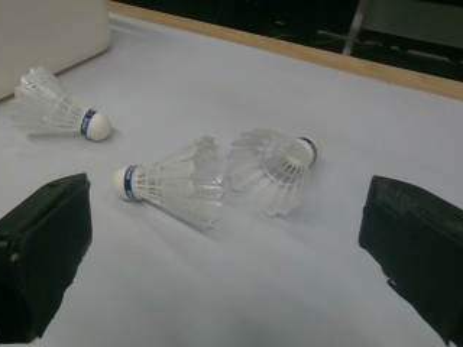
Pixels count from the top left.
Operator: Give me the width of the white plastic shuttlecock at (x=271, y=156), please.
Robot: 6.4 centimetres.
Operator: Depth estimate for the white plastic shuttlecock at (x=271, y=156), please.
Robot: 25.8 centimetres.
